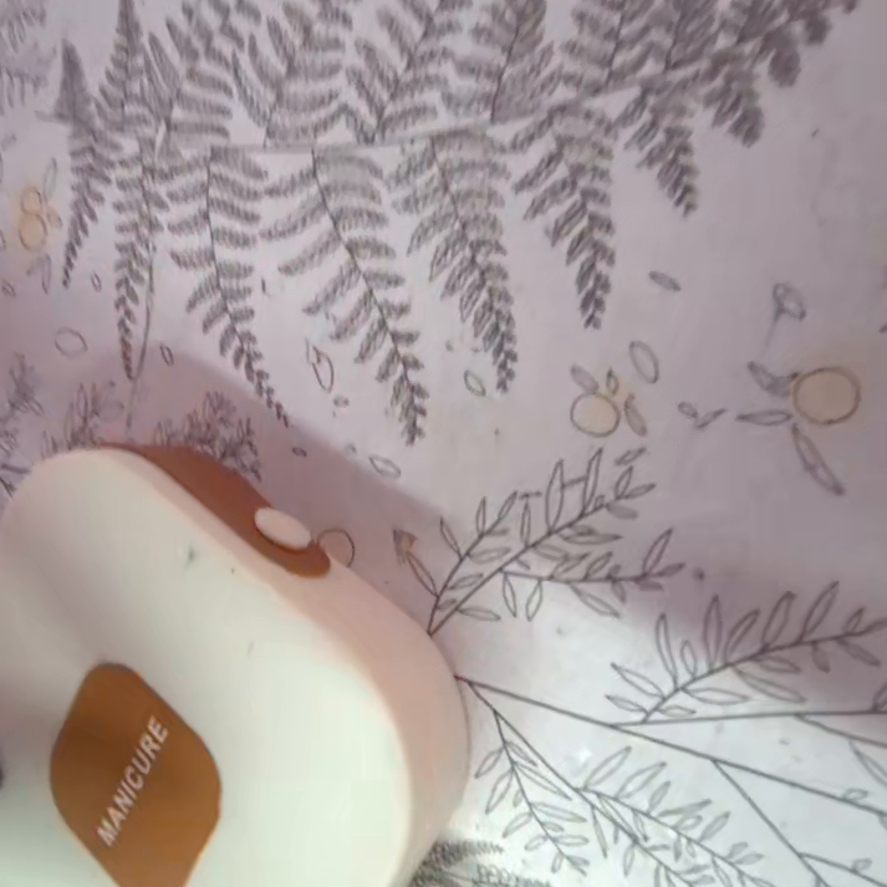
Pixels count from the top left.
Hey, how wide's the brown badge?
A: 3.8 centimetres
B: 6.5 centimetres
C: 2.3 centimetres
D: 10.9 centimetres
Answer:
A
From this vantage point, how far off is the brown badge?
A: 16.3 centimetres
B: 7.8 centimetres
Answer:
A
